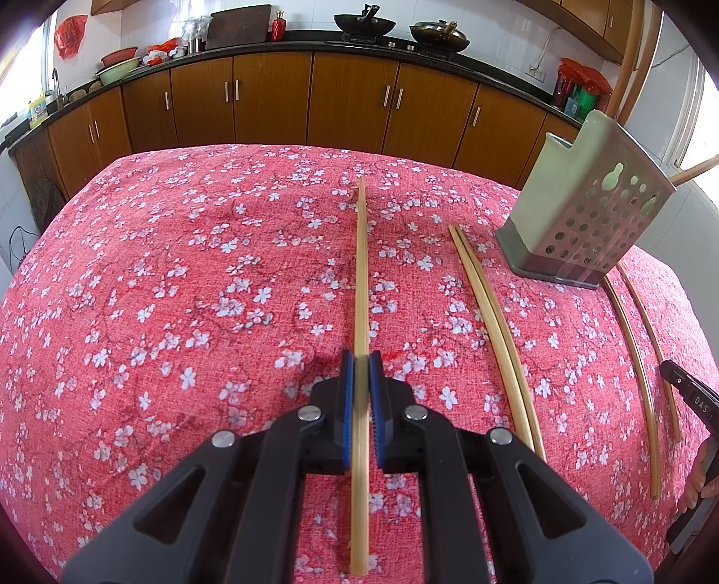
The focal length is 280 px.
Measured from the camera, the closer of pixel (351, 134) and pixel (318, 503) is pixel (318, 503).
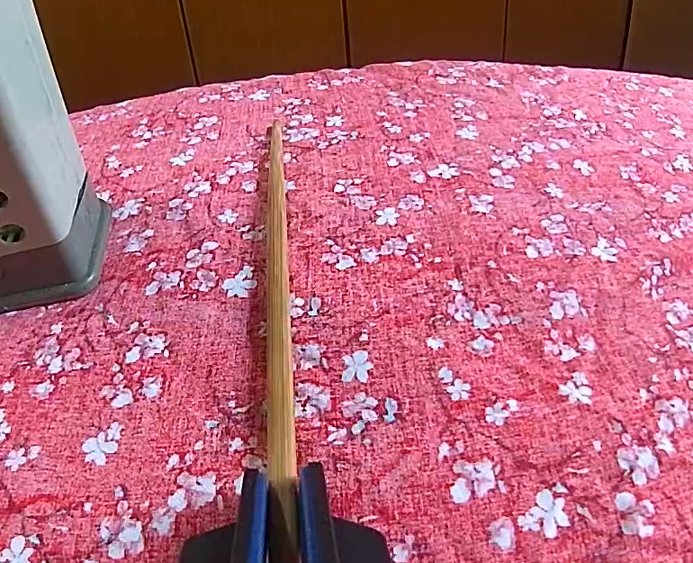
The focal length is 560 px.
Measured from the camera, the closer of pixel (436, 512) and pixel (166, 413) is pixel (436, 512).
